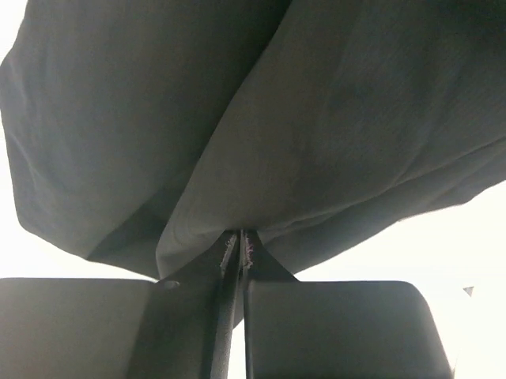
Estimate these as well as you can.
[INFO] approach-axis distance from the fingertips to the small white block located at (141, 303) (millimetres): Not in this picture
